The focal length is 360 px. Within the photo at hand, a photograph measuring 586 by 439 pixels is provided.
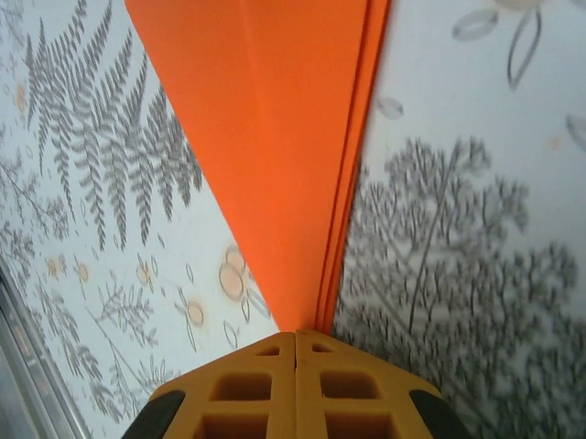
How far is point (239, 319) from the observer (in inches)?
4.34

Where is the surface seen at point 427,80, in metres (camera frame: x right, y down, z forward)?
(0.025, -0.026, 0.068)

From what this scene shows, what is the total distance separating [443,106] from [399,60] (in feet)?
0.04

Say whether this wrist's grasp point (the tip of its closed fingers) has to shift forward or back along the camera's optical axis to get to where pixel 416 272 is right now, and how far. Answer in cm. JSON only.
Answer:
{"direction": "back", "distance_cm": 1.9}

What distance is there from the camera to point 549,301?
0.06 metres

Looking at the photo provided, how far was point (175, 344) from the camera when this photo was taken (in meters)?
0.13

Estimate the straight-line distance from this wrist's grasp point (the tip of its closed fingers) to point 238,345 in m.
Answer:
0.03

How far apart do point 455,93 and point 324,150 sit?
0.092 ft

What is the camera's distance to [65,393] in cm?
21.7

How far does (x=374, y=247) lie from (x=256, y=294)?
41mm

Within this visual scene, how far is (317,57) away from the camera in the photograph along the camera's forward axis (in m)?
0.08

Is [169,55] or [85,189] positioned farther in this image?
[85,189]

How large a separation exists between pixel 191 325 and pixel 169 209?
0.135 feet

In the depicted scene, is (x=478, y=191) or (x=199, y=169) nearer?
(x=478, y=191)

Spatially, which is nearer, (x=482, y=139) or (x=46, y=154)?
(x=482, y=139)

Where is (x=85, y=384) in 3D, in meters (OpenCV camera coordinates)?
(-0.114, 0.091, 0.195)

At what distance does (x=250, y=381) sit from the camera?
2.87 inches

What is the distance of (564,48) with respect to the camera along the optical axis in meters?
0.06

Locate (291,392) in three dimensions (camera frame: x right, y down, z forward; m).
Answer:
(0.000, 0.031, 0.064)

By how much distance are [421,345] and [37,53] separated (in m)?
0.22

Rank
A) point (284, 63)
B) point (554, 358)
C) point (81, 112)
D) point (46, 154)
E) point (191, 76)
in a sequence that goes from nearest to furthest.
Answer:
point (554, 358)
point (284, 63)
point (191, 76)
point (81, 112)
point (46, 154)

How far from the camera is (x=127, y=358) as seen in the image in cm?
16.0

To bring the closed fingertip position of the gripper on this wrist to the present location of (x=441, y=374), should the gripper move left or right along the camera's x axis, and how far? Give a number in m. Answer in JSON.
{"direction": "right", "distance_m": 0.030}

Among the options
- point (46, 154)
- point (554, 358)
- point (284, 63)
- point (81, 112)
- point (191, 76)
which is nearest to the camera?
point (554, 358)

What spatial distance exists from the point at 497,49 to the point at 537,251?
3.5 cm

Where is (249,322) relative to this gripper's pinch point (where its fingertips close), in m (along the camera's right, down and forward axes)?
(-0.014, -0.003, 0.014)

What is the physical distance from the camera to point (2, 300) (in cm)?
28.1
